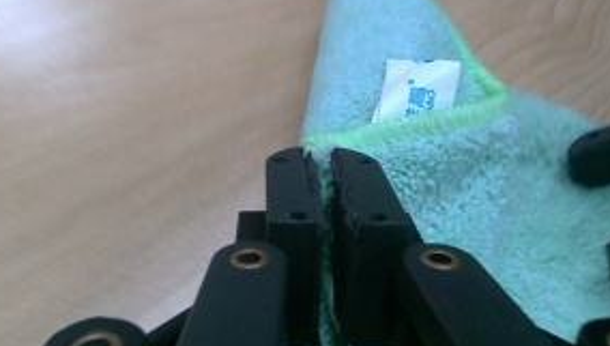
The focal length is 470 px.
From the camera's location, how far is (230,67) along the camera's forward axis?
0.670ft

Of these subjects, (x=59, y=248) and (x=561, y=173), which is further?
(x=561, y=173)

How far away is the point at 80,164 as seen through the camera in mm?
163

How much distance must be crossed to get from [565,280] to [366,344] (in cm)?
10.6

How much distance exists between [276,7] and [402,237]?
182 millimetres

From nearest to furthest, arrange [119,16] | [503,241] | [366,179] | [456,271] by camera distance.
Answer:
[456,271] → [366,179] → [503,241] → [119,16]

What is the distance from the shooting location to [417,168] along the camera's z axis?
14.5cm

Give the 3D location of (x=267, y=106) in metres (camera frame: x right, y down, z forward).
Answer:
(-0.016, -0.027, 0.194)

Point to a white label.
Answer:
[415,89]

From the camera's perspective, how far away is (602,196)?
7.33 inches

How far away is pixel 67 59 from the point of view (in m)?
0.192

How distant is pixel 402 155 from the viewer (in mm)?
145

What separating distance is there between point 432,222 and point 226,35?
12.9cm

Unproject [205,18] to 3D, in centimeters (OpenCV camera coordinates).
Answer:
(-4.7, -7.3, 22.1)

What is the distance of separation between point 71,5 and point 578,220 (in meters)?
0.233

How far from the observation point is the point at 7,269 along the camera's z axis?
13.6cm

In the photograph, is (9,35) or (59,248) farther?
(9,35)

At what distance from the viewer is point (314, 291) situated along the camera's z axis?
8.5cm
